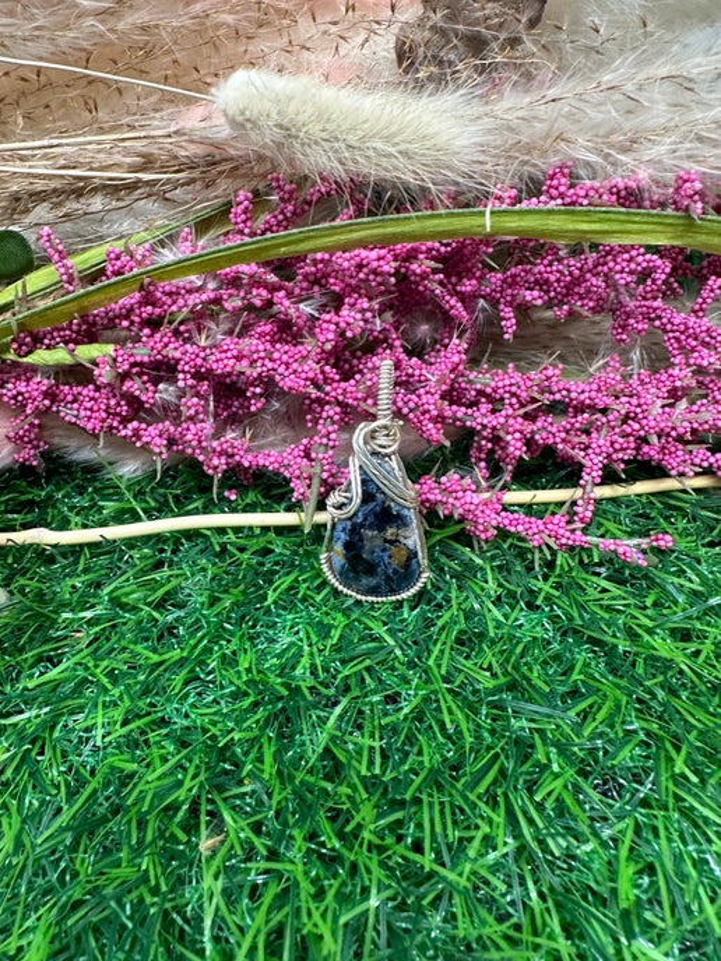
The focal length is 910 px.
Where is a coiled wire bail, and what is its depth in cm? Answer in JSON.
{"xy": [384, 419], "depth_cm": 17.8}
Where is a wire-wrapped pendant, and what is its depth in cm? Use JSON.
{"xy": [375, 514], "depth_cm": 17.7}
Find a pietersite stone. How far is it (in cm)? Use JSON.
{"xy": [377, 544], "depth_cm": 17.7}
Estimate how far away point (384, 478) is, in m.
0.176
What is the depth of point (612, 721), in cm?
16.2
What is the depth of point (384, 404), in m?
0.178
